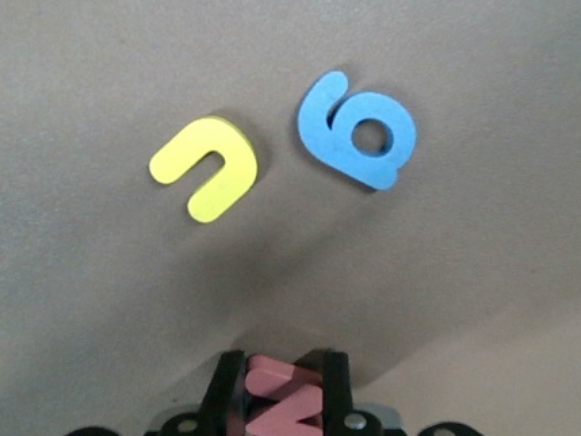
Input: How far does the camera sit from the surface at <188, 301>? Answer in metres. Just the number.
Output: 0.158
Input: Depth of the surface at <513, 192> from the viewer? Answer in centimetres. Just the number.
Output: 15.4
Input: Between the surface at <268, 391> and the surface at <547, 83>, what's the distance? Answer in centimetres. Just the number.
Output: 12.0
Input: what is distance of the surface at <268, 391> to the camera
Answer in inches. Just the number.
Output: 6.1
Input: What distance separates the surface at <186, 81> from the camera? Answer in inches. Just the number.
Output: 5.5
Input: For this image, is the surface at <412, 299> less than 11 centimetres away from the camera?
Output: No
